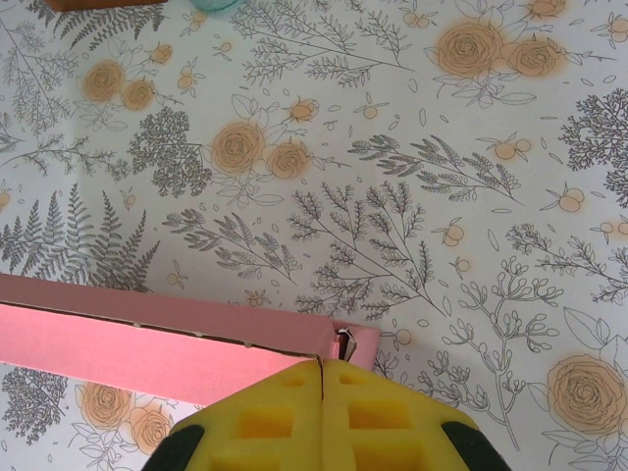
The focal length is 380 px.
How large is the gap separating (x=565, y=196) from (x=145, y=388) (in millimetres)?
235

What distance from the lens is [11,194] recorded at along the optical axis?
31.8cm

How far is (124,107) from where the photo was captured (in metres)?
0.311

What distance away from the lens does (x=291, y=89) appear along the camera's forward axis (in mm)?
279

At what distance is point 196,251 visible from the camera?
0.877 ft

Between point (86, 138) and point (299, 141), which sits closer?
point (299, 141)

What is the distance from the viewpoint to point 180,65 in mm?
308

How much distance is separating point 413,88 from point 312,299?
0.156m

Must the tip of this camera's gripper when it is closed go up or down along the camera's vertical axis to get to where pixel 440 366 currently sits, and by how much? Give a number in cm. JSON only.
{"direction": "down", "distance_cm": 3.9}

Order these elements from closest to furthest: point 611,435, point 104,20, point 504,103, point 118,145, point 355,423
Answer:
point 355,423, point 611,435, point 504,103, point 118,145, point 104,20

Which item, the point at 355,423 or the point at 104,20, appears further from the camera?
the point at 104,20

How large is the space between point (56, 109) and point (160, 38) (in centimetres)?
11.0

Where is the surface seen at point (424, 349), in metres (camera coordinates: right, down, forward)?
(0.062, 0.066, 0.221)

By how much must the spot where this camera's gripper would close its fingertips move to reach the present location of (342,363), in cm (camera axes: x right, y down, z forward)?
(0.5, -0.6, -0.6)

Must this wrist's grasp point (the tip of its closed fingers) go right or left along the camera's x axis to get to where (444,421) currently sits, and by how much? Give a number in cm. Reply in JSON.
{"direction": "right", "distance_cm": 2.0}

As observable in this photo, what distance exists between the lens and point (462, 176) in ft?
0.781

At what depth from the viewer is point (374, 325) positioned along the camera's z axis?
0.230 m

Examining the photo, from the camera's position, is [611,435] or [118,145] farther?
[118,145]

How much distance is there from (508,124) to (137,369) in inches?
9.48

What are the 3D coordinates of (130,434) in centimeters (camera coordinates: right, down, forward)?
(-12.2, 13.1, 24.9)

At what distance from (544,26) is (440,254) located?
0.546 feet

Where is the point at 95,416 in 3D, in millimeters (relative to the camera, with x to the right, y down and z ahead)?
(-150, 123, 257)

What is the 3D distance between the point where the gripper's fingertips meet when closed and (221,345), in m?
0.028

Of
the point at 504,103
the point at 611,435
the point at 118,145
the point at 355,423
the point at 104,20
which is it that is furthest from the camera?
the point at 104,20

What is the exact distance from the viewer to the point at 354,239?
0.802 feet

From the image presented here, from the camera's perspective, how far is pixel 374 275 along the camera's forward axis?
23.7cm

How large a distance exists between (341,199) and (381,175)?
0.099 ft
